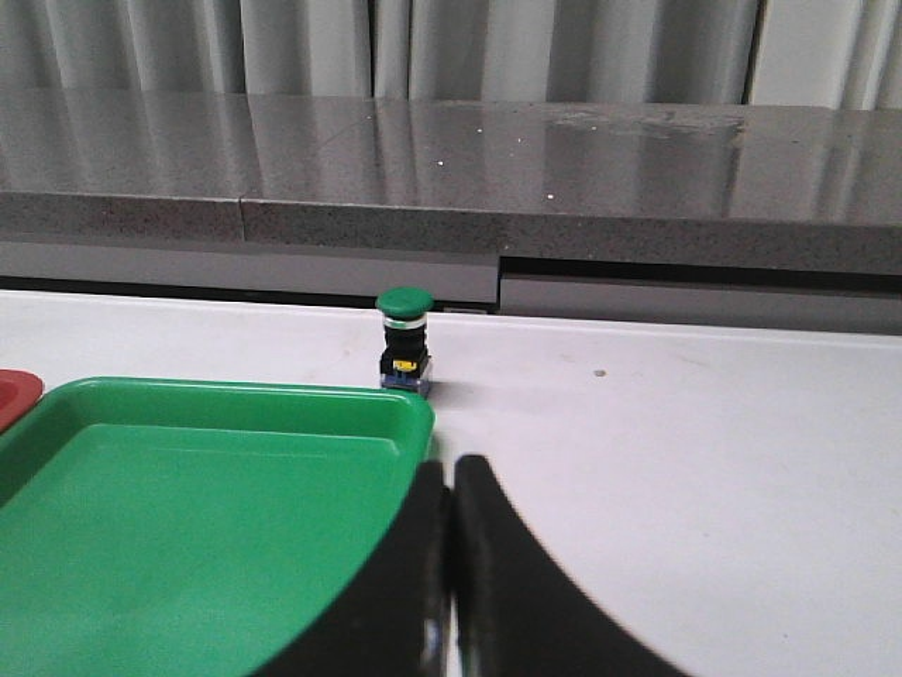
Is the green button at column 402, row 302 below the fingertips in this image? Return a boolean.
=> false
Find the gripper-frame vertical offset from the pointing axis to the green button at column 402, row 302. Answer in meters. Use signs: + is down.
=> 0.076
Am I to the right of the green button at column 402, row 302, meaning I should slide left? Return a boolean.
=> true
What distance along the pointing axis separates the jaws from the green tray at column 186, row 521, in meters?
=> 0.217
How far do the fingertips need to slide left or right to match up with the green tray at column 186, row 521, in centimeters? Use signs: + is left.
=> 14.3
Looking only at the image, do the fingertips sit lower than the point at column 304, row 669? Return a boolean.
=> false
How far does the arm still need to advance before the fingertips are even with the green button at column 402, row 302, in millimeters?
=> 333
